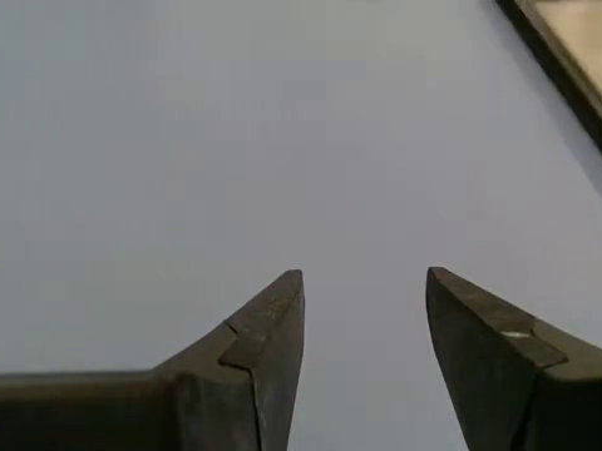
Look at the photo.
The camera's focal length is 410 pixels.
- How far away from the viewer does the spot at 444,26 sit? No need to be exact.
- It's 0.36 meters away.
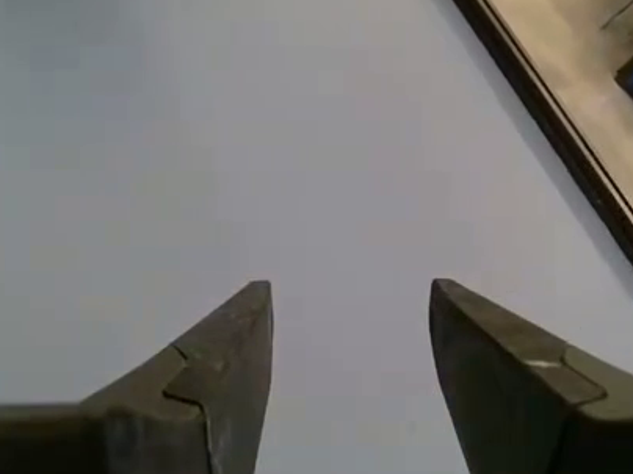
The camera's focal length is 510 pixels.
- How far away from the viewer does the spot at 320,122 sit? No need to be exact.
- It's 0.32 meters away.
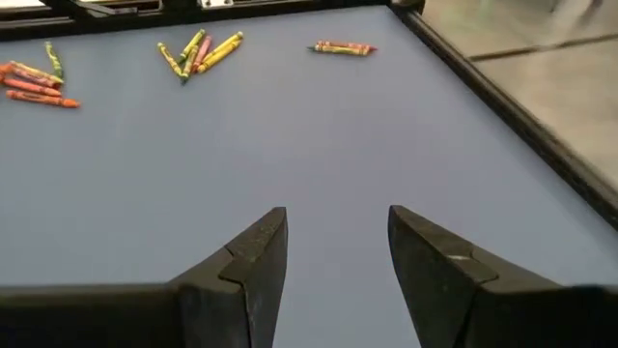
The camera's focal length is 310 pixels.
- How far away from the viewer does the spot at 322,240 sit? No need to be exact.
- It's 0.27 meters away.
